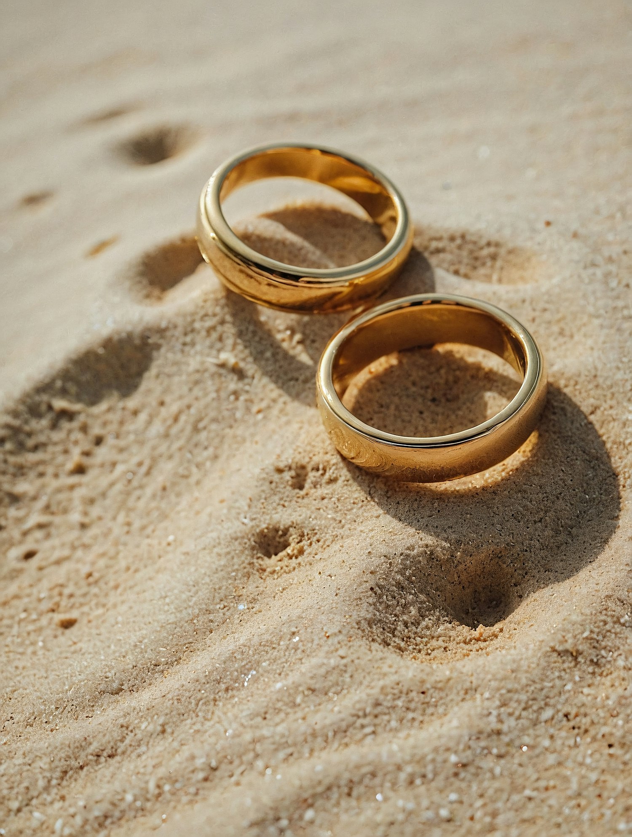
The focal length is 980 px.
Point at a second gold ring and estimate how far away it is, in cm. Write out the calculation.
Location: (292, 277)
Endpoints: (198, 220), (411, 242)
Apparent size = sqrt((411 - 198)**2 + (242 - 220)**2) = 214 px
Actual size ~ 2.1 cm
Depth = focal length * actual size / apparent size = 980 * 2.1 / 214 = 9.6 cm
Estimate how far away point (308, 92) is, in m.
0.131
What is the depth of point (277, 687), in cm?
7.7
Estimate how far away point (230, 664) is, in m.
0.079
